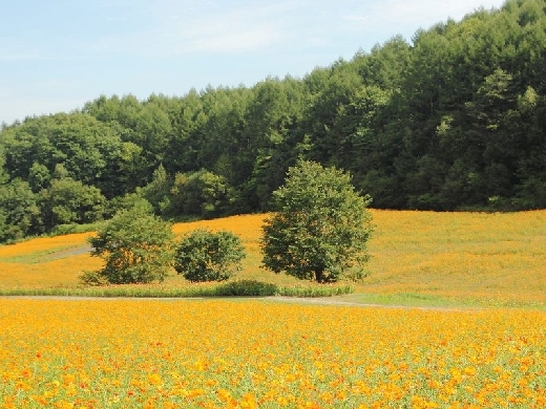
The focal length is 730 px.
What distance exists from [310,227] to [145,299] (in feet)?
31.4

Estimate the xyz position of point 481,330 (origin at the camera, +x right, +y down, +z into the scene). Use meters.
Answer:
(4.67, 2.84, 16.06)

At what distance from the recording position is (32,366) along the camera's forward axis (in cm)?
1283

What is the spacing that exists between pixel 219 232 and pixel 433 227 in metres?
22.8

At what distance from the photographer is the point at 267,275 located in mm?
45104

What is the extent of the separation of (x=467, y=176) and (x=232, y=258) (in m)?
39.9

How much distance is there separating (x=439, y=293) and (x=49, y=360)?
22362mm

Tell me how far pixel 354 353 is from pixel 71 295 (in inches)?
1016

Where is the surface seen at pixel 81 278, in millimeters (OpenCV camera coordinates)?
(-11285, 4375, 43531)

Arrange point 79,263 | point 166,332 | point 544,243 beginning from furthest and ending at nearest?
point 79,263 > point 544,243 > point 166,332

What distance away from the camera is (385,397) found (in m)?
8.84

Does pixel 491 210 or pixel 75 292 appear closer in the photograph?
pixel 75 292

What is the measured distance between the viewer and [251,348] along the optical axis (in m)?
13.8

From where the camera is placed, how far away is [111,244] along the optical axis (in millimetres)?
42917

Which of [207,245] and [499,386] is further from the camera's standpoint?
[207,245]

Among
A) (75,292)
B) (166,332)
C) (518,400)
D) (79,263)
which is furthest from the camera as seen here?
(79,263)

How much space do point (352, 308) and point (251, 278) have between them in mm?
17507

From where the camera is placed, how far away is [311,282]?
3766 centimetres

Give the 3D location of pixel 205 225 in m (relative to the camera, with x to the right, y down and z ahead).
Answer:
(-6.94, 2.22, 75.27)

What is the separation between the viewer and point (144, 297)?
34.8 metres

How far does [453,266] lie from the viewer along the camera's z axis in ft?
139

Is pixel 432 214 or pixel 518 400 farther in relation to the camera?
pixel 432 214

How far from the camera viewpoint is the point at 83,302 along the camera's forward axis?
29630 millimetres
